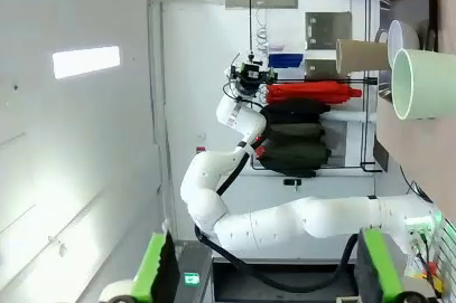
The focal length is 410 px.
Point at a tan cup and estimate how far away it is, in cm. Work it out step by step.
Location: (356, 56)
Endpoints: (363, 41), (363, 70)
Size in pixels = 70 - 41 = 29 px
True size: about 7.1 cm
Distance = focal length * true size / size in pixels = 410 * 7.1 / 29 = 100.4 cm
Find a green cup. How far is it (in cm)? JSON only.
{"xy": [436, 84], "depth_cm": 42.9}
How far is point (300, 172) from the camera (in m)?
4.566
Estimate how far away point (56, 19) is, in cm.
238.4
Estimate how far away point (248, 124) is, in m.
1.350
